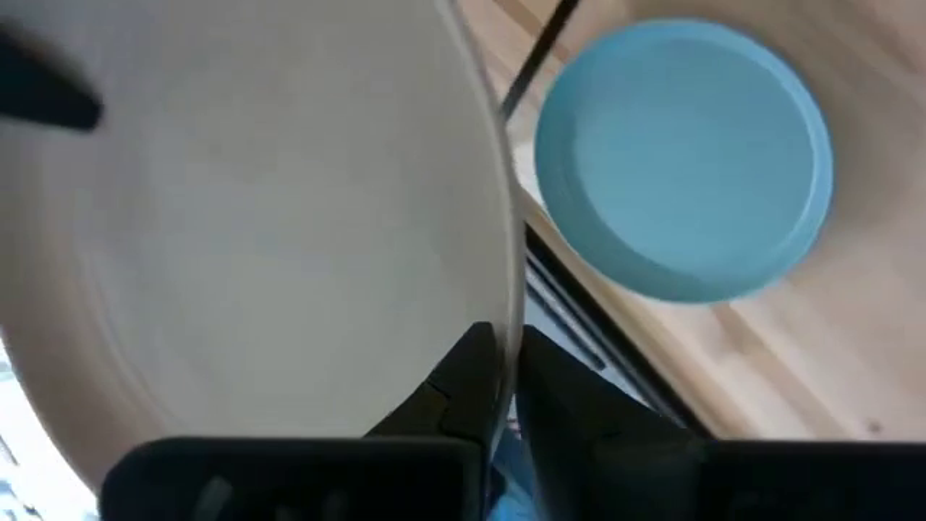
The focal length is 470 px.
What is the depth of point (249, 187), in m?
0.149
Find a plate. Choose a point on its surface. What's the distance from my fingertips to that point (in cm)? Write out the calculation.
Where the fingertips would meet: pixel (509, 346), depth ≈ 11.0 cm
Plate: pixel (683, 152), depth ≈ 29.5 cm
Ahead = object depth − fingertip depth = 29.5 − 11.0 = 18.5 cm
Right of the fingertips ≈ 12.8 cm
Down from the fingertips ≈ -9.0 cm
Distance = √(ahead² + right² + down²) = √(18.5² + 12.8² + (-9.0)²) = 24.2 cm
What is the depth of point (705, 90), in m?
0.268
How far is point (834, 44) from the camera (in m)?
0.222
